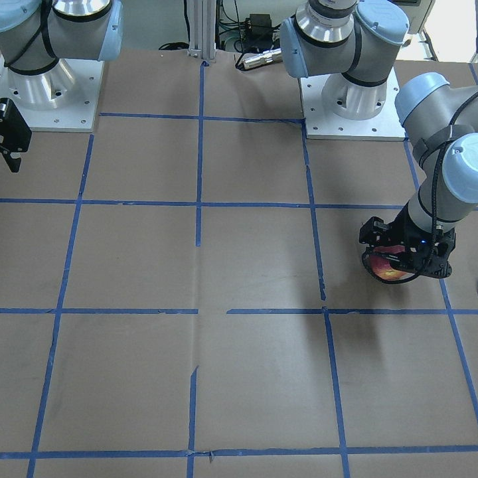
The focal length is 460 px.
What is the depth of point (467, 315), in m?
0.871
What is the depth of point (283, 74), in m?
1.172
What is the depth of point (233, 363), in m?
0.807
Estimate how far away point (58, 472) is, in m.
0.712
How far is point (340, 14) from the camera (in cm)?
83.8
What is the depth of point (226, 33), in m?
2.286
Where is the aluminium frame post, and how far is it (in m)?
(202, 12), 1.087 m
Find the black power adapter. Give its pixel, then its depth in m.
(259, 27), 2.229 m
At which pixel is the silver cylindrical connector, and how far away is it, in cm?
(271, 57), 117.8 cm
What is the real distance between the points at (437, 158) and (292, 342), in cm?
40.5
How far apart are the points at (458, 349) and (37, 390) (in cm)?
73.8
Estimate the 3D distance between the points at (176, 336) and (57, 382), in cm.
21.2
